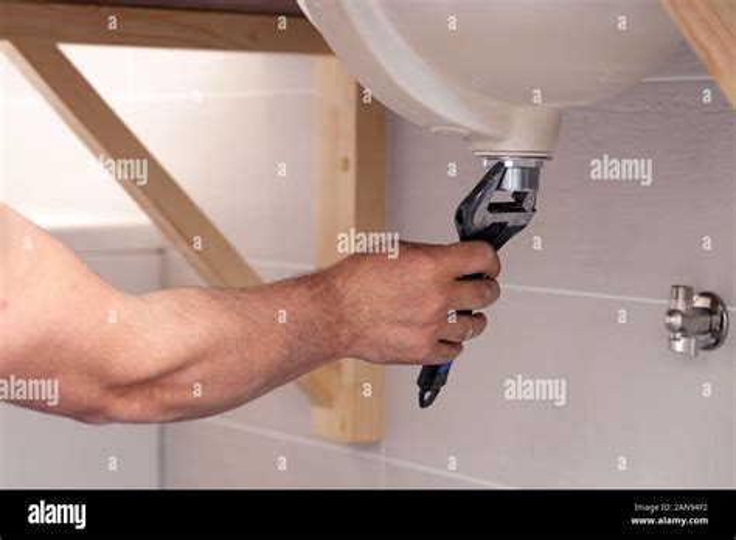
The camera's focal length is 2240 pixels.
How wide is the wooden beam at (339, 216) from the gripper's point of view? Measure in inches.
3.1 in

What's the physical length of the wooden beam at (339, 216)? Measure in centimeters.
45.4 cm

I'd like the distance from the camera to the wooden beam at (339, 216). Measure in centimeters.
268.1 cm

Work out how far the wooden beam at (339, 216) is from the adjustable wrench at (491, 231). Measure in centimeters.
67.0 cm

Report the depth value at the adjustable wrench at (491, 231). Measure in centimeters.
202.8 cm

